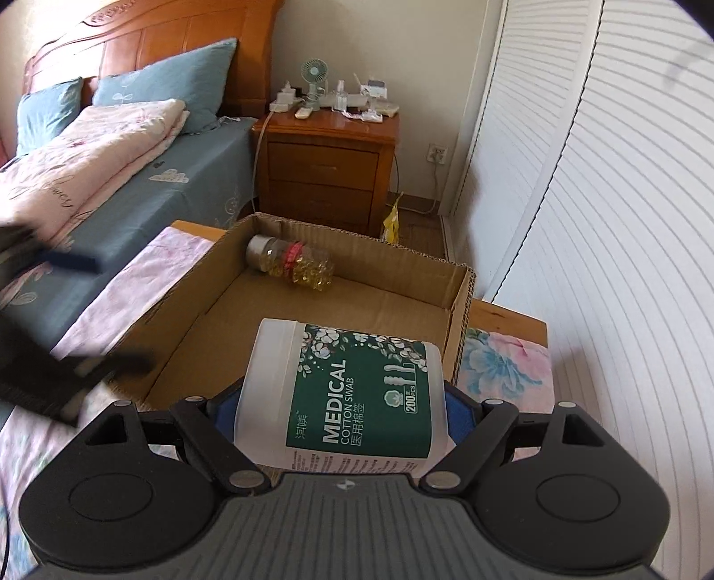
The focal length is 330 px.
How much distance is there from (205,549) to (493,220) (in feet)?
3.441

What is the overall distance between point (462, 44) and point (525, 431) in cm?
143.0

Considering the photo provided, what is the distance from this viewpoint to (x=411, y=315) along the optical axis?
351 mm

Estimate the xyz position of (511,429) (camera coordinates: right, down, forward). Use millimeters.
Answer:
(44, 33, 76)

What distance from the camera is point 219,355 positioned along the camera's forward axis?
0.298 meters

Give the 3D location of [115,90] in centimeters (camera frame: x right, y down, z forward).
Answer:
(-92.3, -86.6, 88.0)

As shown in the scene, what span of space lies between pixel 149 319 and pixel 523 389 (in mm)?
367

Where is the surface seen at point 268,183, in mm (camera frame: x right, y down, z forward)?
(-278, -444, 1127)

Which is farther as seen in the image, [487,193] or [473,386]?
[487,193]

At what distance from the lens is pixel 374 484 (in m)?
0.056

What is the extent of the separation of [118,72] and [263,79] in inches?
29.28

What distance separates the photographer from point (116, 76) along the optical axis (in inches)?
36.37

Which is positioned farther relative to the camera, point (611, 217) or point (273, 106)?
point (273, 106)

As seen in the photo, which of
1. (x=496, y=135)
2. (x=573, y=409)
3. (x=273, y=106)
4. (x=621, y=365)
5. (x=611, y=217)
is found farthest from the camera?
(x=273, y=106)

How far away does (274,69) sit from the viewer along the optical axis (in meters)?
1.094

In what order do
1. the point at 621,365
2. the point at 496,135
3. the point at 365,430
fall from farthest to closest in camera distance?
the point at 496,135 → the point at 621,365 → the point at 365,430

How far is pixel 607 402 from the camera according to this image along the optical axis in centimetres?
31.7

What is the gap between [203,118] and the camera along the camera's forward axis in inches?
37.01

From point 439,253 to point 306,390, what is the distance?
4.548 feet

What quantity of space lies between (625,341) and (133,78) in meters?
1.614

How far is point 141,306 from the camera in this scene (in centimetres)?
34.9

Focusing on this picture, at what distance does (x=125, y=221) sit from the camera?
612 millimetres

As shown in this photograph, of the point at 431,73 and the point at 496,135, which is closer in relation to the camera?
the point at 496,135
